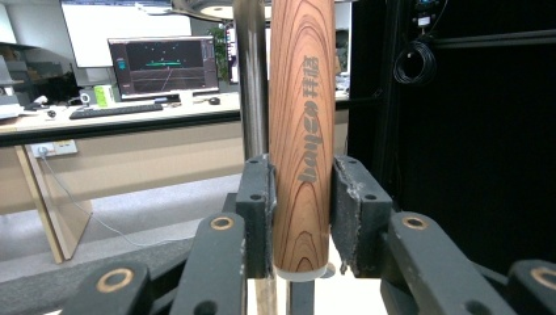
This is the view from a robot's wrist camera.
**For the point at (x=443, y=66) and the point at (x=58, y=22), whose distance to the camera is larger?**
The point at (x=58, y=22).

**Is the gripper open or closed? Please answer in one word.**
Closed

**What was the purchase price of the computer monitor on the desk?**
The price of the monitor cannot be determined from the photo.

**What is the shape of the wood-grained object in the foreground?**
Long and roughly cylindrical

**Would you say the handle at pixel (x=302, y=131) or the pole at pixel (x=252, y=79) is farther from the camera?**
The pole.

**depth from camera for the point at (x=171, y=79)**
2.08 meters.

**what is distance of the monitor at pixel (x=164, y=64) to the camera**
2.04 meters.

